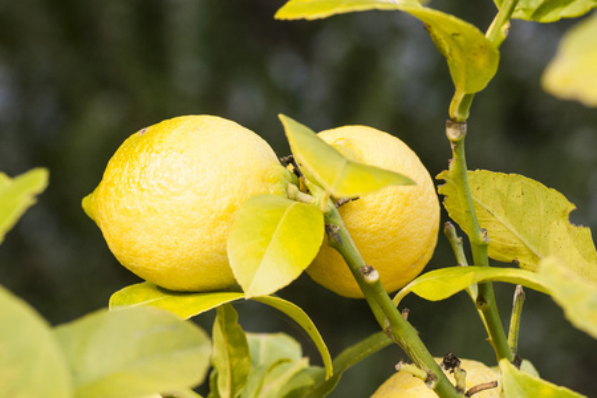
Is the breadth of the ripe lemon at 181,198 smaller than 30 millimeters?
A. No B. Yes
A

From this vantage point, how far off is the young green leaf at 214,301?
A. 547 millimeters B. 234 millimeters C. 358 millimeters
C

